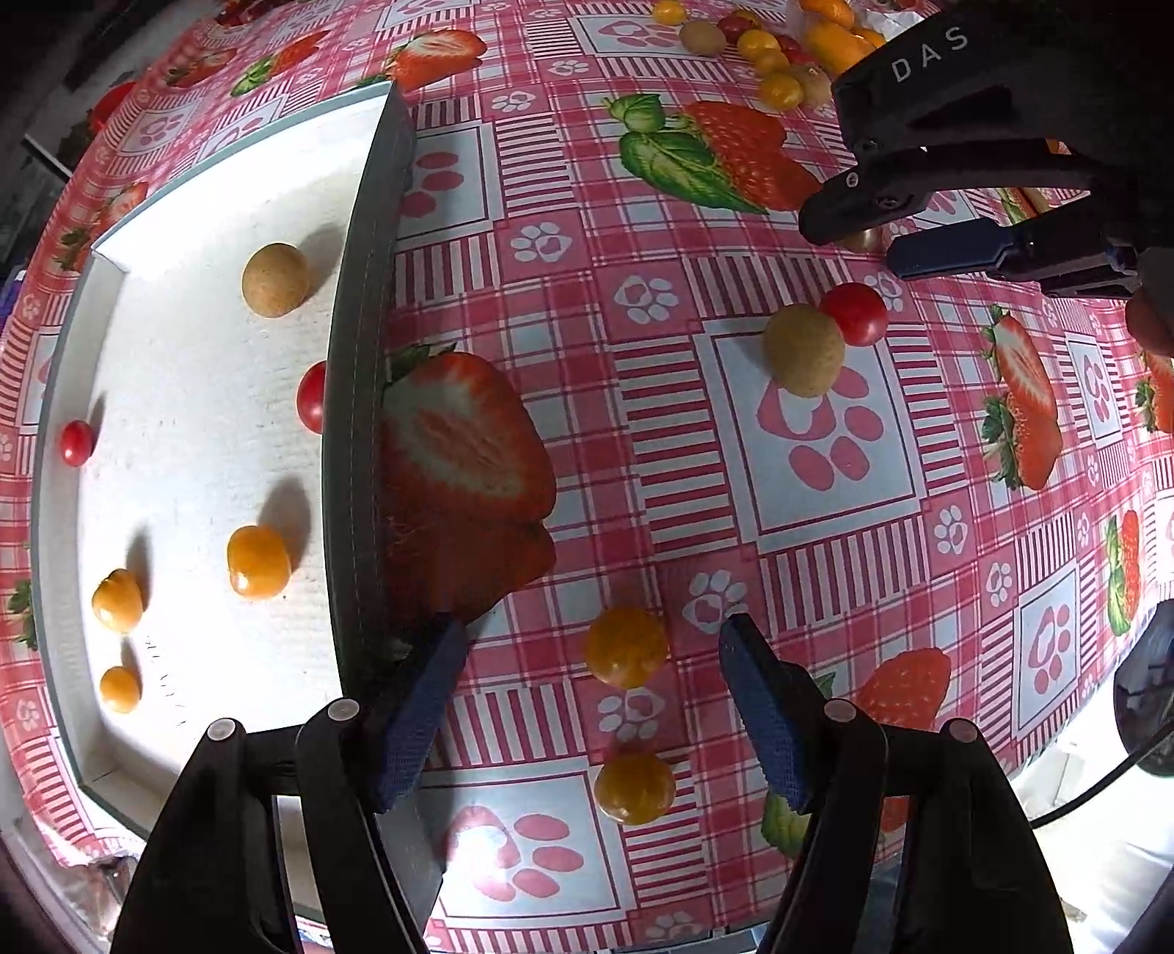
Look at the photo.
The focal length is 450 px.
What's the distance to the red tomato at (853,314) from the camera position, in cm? About 11.5cm from the camera.
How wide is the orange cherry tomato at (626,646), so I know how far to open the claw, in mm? That'd be about 22mm.
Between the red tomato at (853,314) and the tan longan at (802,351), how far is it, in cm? Approximately 2.9cm.
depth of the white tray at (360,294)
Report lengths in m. The camera is 0.102m from the white tray at (360,294).
